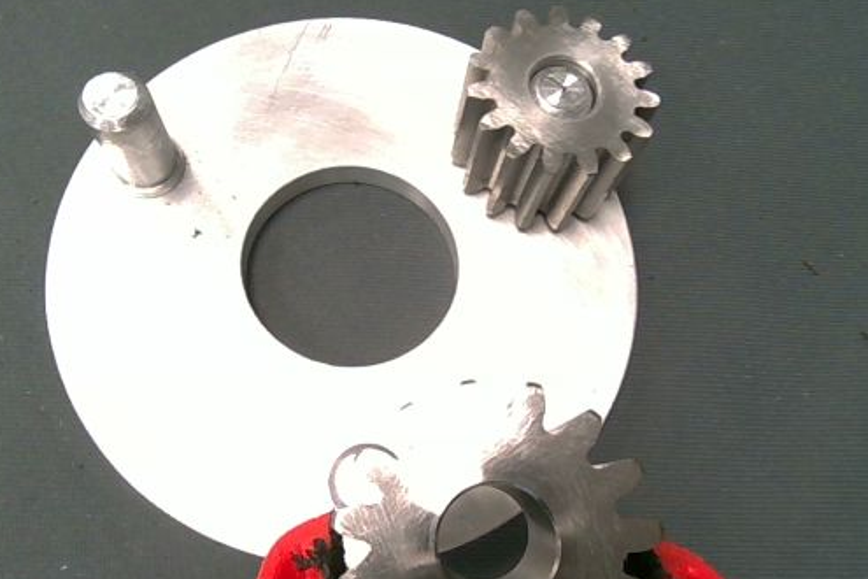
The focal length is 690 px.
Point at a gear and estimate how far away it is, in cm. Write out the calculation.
Pixel: (554, 109)
Opposite edges: (499, 212), (598, 25)
Apparent size = sqrt((598 - 499)^2 + (212 - 25)^2) = 212 px
True size ≈ 4.3 cm
Depth = focal length * true size / apparent size = 690 * 4.3 / 212 = 14.0 cm
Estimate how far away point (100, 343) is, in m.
0.14
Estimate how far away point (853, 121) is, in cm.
19.0
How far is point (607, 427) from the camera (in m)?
0.16
